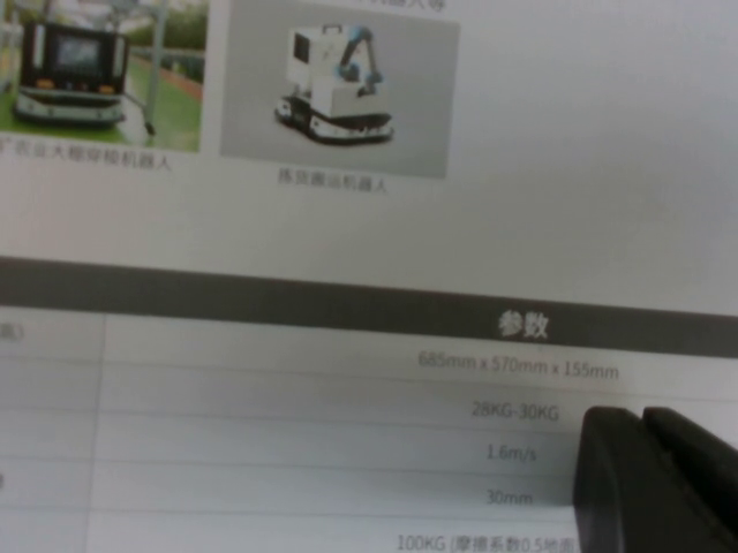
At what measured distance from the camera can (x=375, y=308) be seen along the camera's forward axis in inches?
4.55

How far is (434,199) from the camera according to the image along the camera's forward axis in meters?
0.118

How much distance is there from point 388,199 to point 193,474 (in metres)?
0.055

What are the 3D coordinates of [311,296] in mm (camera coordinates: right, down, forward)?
(-9, 2, 114)

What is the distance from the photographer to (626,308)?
0.121 metres

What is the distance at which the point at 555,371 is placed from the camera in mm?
119

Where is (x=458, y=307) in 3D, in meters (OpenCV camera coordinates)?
(0.016, 0.004, 0.117)

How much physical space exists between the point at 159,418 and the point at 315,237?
1.50 inches

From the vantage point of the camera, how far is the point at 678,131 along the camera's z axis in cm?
12.4

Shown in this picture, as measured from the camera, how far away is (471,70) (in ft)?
0.391

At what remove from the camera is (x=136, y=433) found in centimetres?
11.1

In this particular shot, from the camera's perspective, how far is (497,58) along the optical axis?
120mm

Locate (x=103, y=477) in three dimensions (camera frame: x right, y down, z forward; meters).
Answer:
(-0.041, 0.030, 0.110)

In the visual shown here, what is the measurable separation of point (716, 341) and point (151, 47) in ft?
0.354

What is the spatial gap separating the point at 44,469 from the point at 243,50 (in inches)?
2.92

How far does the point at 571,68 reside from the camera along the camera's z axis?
0.121 metres

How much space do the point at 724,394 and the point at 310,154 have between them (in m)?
0.083
